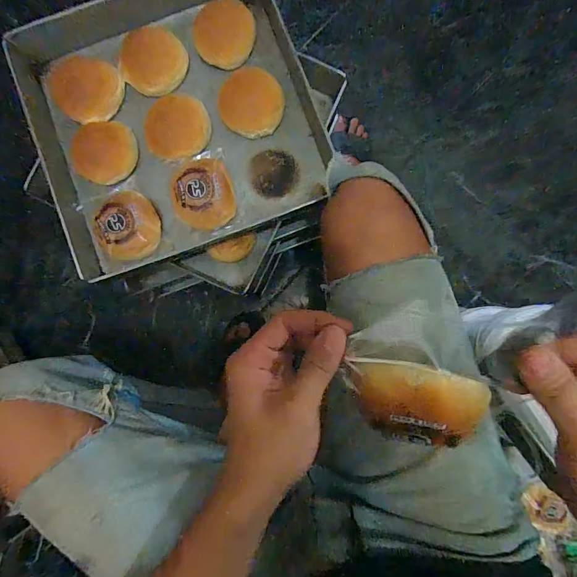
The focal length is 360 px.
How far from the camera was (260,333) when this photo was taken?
0.832 ft

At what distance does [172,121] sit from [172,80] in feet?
0.293

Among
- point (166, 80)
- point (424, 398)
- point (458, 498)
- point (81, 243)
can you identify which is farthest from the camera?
point (166, 80)

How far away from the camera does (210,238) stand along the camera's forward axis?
0.569 meters

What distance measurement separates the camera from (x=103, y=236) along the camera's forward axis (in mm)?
546

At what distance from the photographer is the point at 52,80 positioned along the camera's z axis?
55.4 centimetres

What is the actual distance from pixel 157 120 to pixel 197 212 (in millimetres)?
156

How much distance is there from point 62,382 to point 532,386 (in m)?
0.462

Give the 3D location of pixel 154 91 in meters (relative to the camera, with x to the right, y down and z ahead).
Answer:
(-0.222, -0.324, 0.595)

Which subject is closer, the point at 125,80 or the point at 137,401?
the point at 137,401

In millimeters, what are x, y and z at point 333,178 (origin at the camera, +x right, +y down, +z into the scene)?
(52, -128, 418)

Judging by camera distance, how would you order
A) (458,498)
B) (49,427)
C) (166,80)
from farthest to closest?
(166,80), (49,427), (458,498)

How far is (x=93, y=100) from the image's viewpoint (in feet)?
1.872

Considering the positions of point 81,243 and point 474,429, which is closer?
point 474,429

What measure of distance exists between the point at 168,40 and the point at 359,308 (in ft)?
1.764

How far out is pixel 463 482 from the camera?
349 mm

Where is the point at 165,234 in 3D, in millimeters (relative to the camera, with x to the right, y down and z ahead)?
(-194, -85, 567)

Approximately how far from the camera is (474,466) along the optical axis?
1.156 ft

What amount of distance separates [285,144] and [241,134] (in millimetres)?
71

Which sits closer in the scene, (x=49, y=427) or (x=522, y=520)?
(x=522, y=520)

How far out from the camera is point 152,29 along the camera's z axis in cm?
57.0

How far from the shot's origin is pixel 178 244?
56.7 centimetres

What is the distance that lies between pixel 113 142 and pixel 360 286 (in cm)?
46.5
